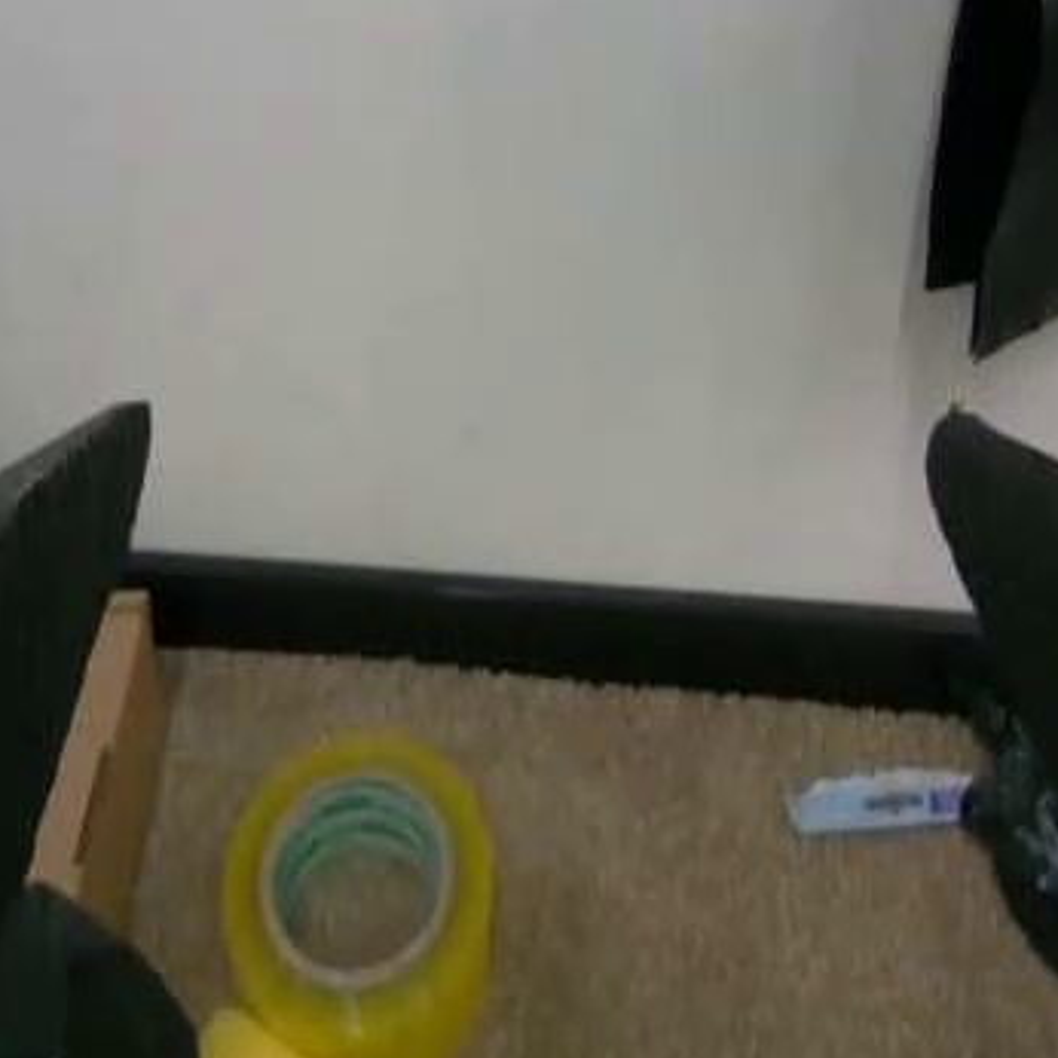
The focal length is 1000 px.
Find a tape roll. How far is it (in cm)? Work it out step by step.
Position in the image: (386, 1022)
Opposite edges: (225, 901), (491, 919)
Size in pixels = sqrt((491 - 225)^2 + (919 - 901)^2) = 267 px
Physical size: about 12.2 cm
Distance = focal length * physical size / size in pixels = 1000 * 12.2 / 267 = 45.7 cm
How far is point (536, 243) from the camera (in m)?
0.452
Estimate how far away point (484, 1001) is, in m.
0.464
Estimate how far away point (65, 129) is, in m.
0.451
